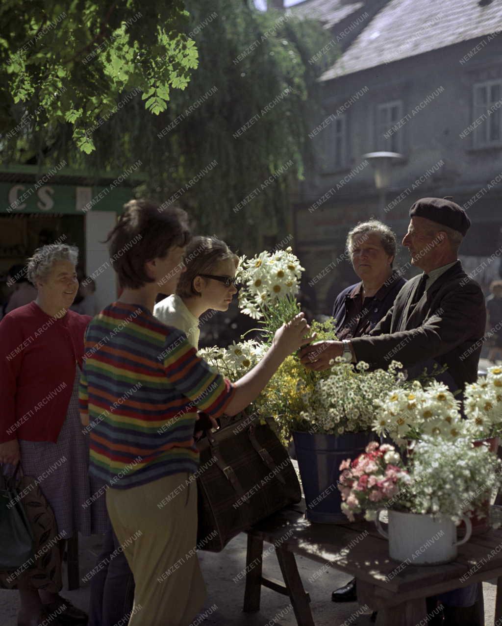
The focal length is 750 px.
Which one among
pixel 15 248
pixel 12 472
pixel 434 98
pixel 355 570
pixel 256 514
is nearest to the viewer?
pixel 355 570

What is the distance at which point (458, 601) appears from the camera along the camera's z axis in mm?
2799

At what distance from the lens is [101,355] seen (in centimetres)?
238

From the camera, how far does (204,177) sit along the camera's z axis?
43.0 feet

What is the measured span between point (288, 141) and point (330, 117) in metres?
6.46

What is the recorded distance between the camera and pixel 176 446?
7.97ft

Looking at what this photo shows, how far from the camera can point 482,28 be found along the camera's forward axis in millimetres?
16078

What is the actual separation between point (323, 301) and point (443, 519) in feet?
58.9

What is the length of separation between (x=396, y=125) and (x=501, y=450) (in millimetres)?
17140

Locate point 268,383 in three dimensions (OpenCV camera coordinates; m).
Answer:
(0.06, 0.26, 2.79)

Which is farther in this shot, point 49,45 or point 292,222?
point 292,222

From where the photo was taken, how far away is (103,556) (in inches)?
126

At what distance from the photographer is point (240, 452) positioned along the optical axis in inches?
113

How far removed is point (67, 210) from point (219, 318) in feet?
17.2

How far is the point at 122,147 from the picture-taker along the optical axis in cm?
1197

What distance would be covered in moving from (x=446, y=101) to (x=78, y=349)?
15.7 metres

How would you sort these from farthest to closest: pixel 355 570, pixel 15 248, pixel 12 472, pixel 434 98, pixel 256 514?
pixel 434 98, pixel 15 248, pixel 12 472, pixel 256 514, pixel 355 570

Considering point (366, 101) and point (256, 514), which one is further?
point (366, 101)

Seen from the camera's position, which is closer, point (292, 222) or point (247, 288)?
point (247, 288)

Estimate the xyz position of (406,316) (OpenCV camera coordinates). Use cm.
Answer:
(72, 2, 346)

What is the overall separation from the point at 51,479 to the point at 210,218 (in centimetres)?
984

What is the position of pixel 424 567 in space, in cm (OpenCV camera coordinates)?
(53, 77, 227)

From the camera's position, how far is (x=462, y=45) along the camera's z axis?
1658 cm
